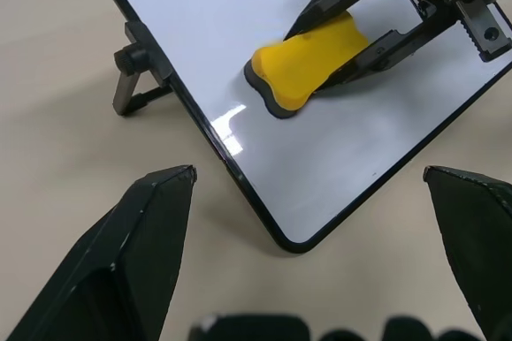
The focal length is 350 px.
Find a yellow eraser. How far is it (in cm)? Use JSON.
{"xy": [287, 70], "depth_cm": 17.0}
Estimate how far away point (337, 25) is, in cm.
18.3
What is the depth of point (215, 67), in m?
0.180
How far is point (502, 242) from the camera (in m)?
0.070
